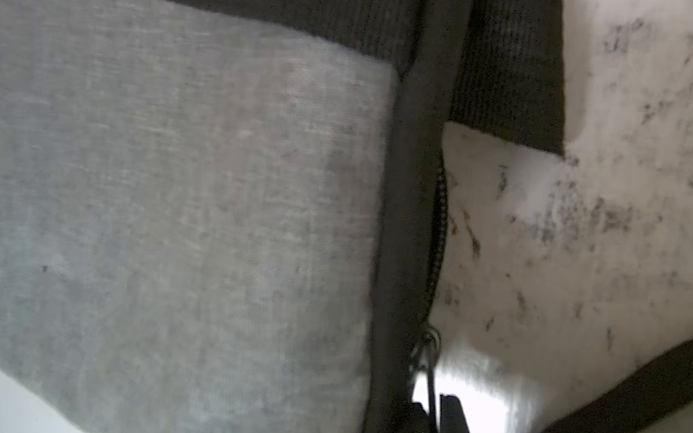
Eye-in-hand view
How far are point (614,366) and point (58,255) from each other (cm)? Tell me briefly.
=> roughly 15.5 cm
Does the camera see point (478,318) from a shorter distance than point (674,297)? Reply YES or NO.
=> NO
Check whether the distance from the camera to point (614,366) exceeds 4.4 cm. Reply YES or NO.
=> YES
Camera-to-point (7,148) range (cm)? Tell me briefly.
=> The camera is 13.4 cm from point (7,148).
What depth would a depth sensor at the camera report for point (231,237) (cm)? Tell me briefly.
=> 9.1 cm or so.
